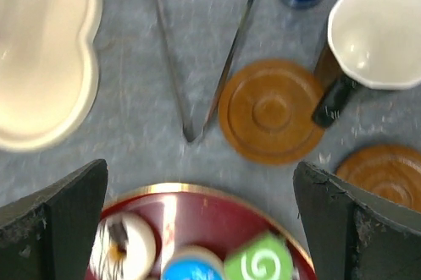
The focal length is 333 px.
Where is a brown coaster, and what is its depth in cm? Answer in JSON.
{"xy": [271, 110], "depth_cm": 33.9}
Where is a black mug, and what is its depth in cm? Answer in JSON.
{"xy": [391, 31], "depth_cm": 23.2}
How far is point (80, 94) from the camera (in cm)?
36.4
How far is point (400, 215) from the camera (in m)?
0.09
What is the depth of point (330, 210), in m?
0.11
